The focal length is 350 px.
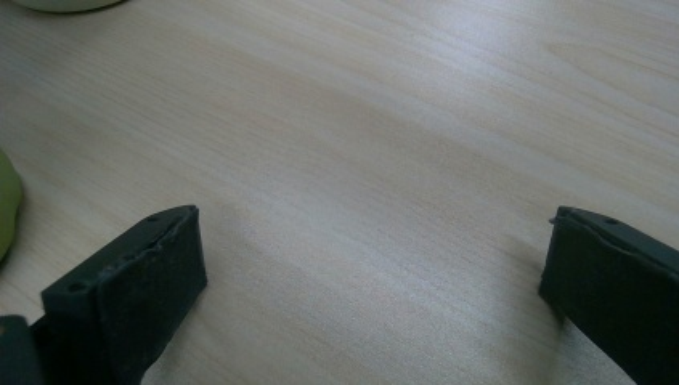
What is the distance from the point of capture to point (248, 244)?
4.09 inches

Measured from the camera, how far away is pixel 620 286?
0.200ft

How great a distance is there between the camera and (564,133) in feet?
0.401

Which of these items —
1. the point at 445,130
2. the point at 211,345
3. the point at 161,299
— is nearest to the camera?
the point at 161,299

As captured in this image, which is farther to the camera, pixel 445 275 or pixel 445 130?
pixel 445 130

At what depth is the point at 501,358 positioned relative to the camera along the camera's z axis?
9.0cm

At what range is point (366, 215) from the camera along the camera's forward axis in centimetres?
10.8

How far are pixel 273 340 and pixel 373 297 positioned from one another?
29 millimetres

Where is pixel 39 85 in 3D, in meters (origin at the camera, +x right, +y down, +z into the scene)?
(-0.114, -0.040, 0.131)

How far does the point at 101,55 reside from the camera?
5.46 inches

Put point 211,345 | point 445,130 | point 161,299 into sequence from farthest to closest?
point 445,130
point 211,345
point 161,299

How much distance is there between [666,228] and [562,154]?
0.036 meters

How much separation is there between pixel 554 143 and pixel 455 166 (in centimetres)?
3.7

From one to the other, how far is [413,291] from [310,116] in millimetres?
69

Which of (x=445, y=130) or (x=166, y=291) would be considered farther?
(x=445, y=130)

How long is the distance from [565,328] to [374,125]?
0.083 metres

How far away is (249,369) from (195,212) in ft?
0.141

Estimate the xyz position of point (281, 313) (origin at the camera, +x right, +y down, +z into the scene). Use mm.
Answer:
(-16, 33, 95)

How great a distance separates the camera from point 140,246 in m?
0.065

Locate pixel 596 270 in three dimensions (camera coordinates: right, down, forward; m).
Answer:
(0.049, 0.015, 0.066)

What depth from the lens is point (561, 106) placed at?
0.419ft

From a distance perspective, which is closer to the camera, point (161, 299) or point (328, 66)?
point (161, 299)

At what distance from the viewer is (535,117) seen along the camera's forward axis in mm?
125
